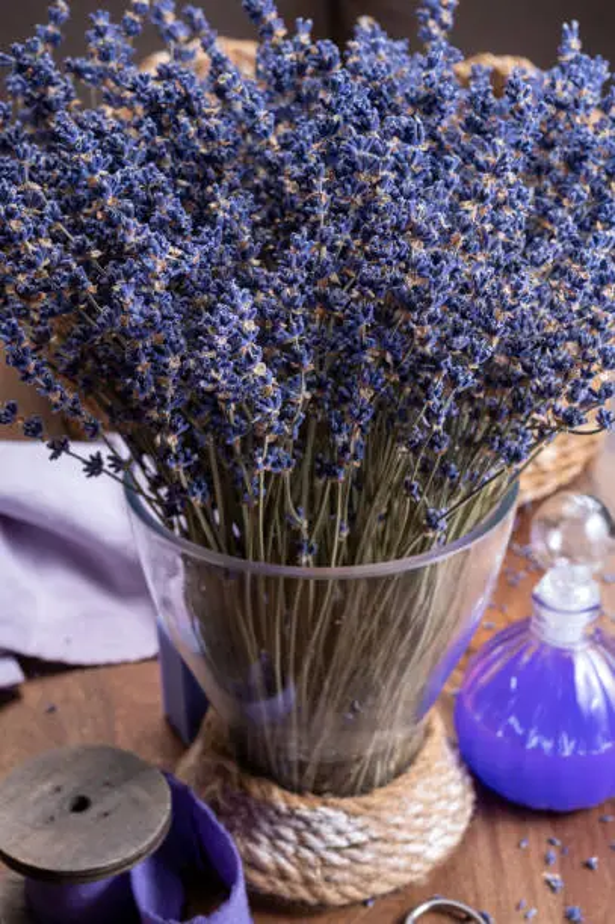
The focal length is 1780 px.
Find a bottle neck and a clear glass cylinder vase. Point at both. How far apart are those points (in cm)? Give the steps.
Bottle neck: pixel (565, 607), depth ≈ 66.7 cm
Clear glass cylinder vase: pixel (324, 646), depth ≈ 60.6 cm
Offset in the image plane ≈ 9.1 cm
Depth offset = 66.7 - 60.6 = 6.1 cm
Distance = √(offset in the image plane² + depth offset²) = √(9.1² + 6.1²) = 11.0 cm
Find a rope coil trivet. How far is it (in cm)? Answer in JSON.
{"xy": [336, 825], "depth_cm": 64.3}
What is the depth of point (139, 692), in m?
0.74
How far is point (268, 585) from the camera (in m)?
0.59
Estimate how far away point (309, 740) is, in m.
0.63
